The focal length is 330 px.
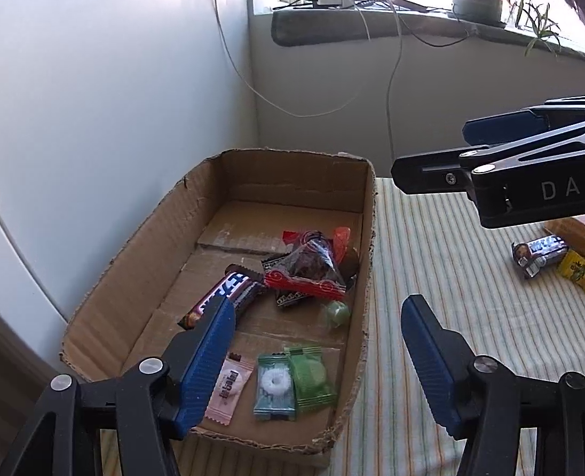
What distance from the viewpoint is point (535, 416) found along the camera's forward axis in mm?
56

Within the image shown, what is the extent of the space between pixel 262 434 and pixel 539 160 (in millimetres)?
194

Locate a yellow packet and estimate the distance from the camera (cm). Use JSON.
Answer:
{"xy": [581, 271], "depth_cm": 22.6}

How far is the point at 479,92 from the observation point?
581 mm

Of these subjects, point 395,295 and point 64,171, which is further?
point 395,295

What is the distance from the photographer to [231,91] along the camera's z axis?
1.737ft

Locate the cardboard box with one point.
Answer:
(366,235)

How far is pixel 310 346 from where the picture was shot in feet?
0.718

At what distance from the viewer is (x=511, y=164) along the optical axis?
80 mm

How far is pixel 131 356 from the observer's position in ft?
0.702

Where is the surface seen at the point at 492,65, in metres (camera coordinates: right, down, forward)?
(0.426, -0.367, 0.538)

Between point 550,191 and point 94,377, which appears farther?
point 94,377

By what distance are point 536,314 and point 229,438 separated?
0.253 m

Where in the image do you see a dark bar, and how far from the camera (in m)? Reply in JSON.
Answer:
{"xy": [538, 252], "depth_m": 0.246}

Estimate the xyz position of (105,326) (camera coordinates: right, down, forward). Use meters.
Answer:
(-0.131, 0.063, 0.197)

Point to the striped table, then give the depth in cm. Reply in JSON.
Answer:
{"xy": [457, 266], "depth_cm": 26.9}

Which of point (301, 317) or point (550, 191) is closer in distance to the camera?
point (550, 191)

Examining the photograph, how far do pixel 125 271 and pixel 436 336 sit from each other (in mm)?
213

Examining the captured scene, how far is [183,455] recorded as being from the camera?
0.535ft

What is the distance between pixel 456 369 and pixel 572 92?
86.5 centimetres

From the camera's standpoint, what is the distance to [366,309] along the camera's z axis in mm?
171
